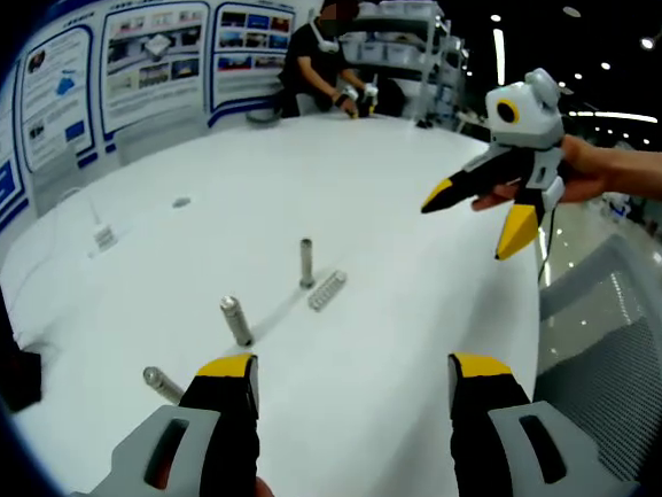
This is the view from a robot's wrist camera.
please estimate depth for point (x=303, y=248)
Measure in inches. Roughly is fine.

9

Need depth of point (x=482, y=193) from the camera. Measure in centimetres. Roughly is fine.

23

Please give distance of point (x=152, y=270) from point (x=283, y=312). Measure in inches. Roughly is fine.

8

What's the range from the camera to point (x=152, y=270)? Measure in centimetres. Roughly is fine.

26

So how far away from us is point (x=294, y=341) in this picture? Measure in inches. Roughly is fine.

8

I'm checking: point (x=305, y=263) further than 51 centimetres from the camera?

no

